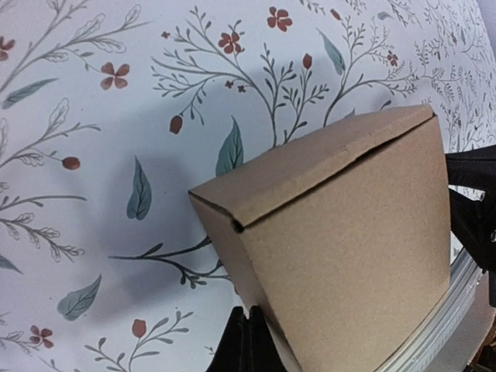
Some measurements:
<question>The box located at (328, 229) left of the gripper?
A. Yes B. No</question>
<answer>B</answer>
